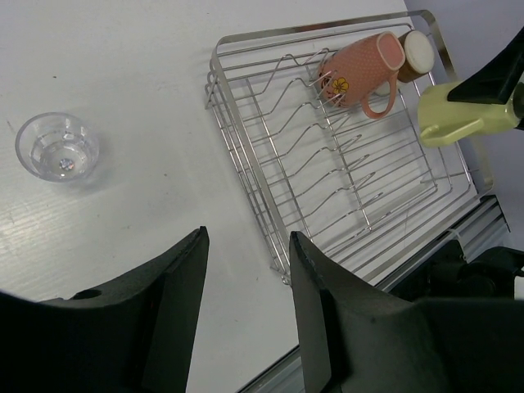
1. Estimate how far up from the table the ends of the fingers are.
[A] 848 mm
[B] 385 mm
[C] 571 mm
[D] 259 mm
D
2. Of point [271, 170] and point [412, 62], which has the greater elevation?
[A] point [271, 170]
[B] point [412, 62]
B
